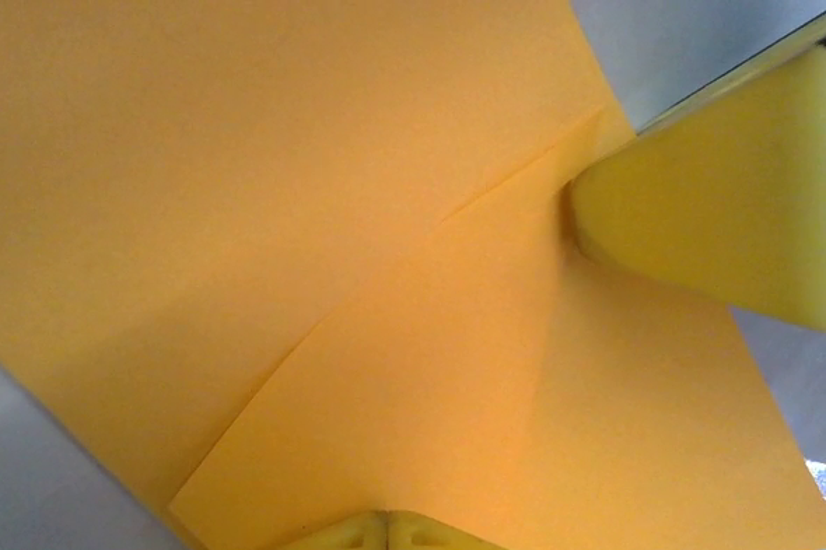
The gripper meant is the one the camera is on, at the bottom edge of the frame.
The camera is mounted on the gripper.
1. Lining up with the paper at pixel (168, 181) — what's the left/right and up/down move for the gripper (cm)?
2.8 to the left, then 6.0 up
